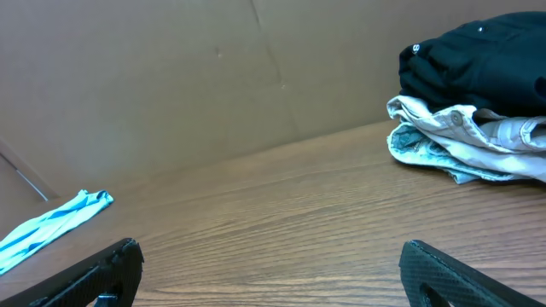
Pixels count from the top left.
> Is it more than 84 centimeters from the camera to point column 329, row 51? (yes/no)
No.
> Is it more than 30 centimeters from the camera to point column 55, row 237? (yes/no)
Yes.
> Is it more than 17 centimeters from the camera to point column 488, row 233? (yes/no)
Yes.
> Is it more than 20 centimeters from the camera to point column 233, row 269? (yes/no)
Yes.
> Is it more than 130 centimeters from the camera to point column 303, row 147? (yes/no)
No.
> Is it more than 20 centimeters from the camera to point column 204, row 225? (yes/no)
Yes.
